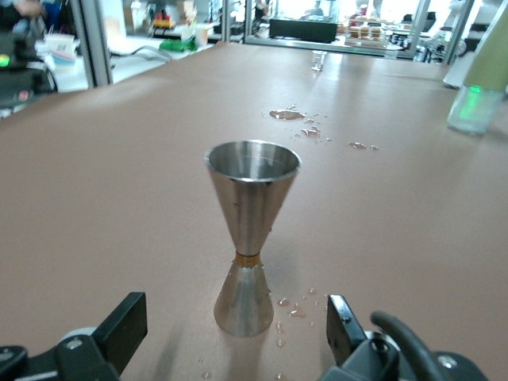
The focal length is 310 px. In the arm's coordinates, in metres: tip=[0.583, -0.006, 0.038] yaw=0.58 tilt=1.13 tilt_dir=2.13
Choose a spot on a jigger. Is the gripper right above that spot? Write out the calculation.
Jigger: at (250, 230)
Going straight down, the gripper lands at: (237, 357)
Error right in the picture ≈ 0.006 m
Error up in the picture ≈ 0.016 m
Picture right, in the arm's axes = (cos(yaw), sin(yaw)) = (cos(0.58), sin(0.58)) = (0.836, 0.548)
Picture up, in the arm's axes = (-sin(yaw), cos(yaw)) = (-0.548, 0.836)
Move = error right × picture right + error up × picture up = 0.006 × (0.836, 0.548) + 0.016 × (-0.548, 0.836) = (-0.004, 0.017) m
Target = tip + move = (0.583, -0.006) + (-0.004, 0.017) = (0.579, 0.011) m
Length of the move = √((-0.004)² + 0.017²) = 0.017 m
Lined up (within 0.02 m)? 0.017 < 0.02, so yes
